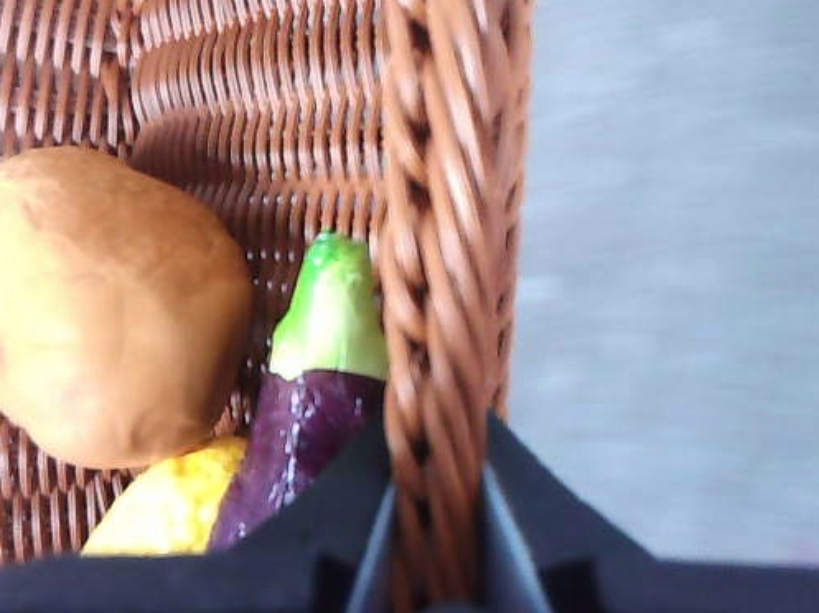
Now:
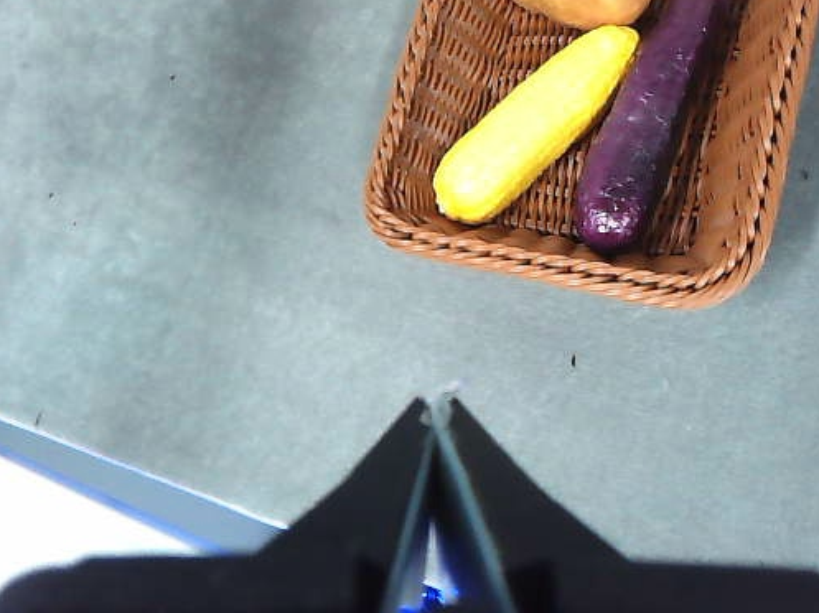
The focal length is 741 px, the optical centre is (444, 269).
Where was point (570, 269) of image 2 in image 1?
out of view
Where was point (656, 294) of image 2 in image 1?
out of view
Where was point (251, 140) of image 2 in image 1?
hidden
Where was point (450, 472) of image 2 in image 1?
on the gripper
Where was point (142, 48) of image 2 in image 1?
out of view
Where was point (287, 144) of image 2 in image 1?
hidden
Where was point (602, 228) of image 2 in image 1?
out of view
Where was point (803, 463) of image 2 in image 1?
out of view
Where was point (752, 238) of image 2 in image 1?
out of view
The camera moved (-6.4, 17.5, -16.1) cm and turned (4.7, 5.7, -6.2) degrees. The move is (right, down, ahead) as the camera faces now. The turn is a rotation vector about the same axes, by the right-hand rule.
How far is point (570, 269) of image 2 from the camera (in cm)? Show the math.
In image 1: out of view, so can't triangulate
Depth ≈ 33.3 cm
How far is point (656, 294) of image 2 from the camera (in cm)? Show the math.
In image 1: out of view, so can't triangulate
Depth ≈ 31.8 cm
